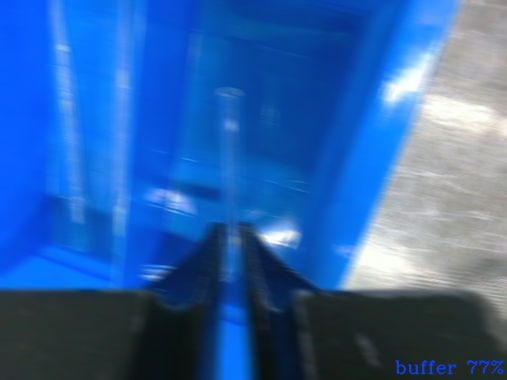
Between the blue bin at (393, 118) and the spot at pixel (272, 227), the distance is 4.0 inches.
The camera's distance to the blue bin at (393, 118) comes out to 4.7 inches.
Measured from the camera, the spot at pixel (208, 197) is 8.0 inches away.
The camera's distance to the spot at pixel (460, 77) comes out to 6.4 inches.
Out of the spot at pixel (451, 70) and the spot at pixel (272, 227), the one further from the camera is the spot at pixel (272, 227).
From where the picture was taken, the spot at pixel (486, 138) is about 6.6 inches away.
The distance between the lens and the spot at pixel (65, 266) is 8.6 inches.
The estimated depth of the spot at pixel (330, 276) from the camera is 5.6 inches.
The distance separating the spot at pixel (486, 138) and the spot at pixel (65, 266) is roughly 9.9 inches.
